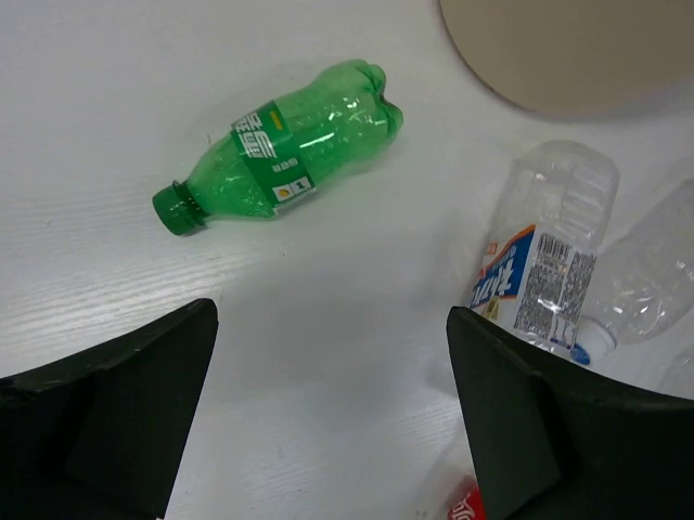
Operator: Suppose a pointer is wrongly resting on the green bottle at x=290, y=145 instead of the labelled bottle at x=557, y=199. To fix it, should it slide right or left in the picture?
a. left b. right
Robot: b.
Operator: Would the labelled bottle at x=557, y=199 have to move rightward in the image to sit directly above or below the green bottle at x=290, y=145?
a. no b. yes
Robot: a.
